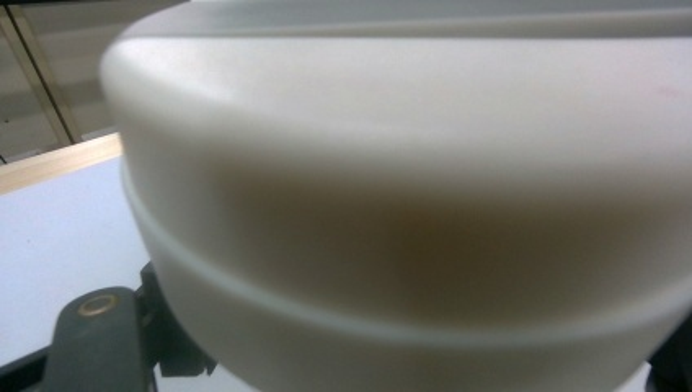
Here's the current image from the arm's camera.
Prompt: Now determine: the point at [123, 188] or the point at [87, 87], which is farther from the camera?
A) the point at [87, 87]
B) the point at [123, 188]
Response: A)

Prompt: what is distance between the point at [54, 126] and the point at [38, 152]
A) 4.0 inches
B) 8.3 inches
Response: A)

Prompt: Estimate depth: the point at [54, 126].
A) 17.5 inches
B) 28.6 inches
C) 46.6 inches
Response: C)

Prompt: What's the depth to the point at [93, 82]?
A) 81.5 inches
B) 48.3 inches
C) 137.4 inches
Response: B)

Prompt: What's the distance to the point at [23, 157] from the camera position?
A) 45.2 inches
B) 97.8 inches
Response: A)

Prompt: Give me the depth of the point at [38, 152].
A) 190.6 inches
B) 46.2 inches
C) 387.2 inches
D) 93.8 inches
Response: B)

